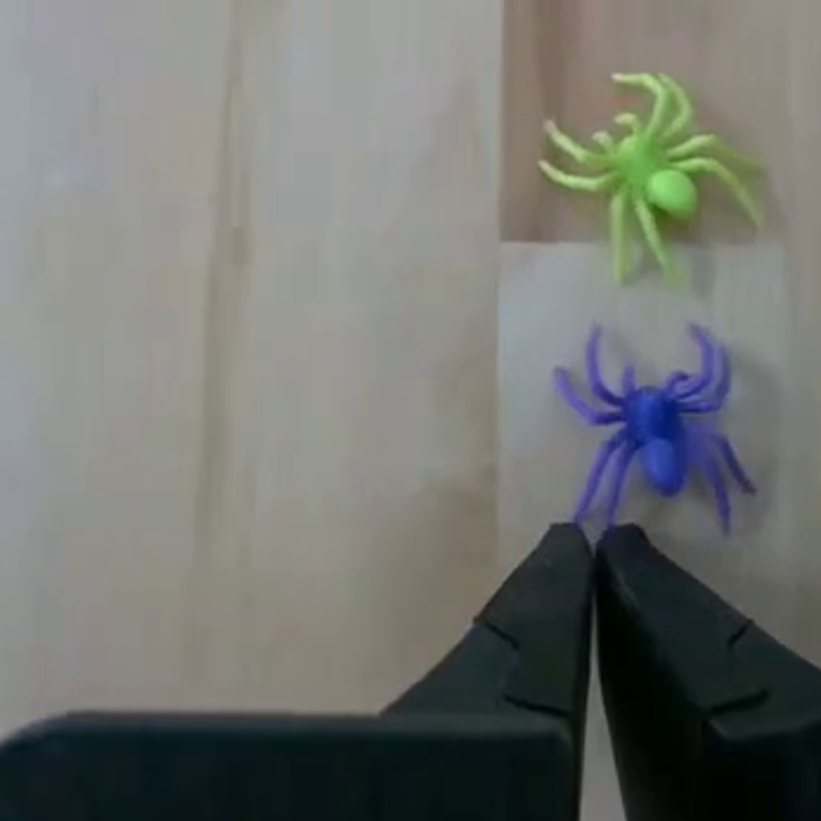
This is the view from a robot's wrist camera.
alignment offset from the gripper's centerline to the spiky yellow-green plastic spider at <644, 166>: 1 cm right, 5 cm up.
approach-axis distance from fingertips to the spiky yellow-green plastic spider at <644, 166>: 3 cm.
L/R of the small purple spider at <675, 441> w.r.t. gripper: Right.
